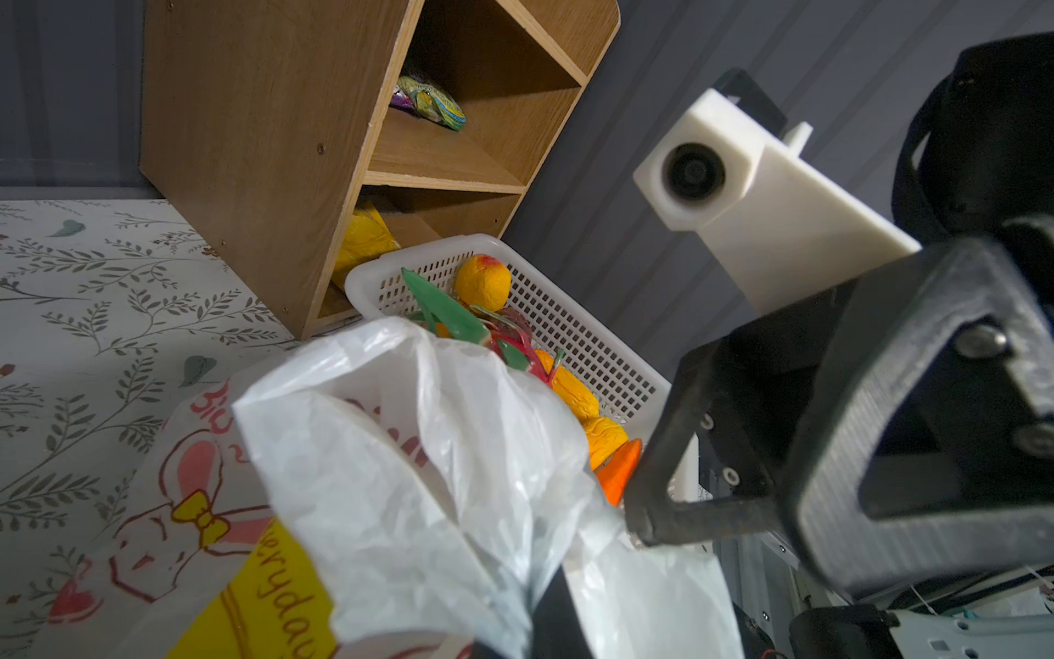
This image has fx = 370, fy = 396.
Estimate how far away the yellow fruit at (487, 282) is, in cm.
43.1
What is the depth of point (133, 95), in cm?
35.7
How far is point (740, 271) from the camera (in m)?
0.141
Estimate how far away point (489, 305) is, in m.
0.442
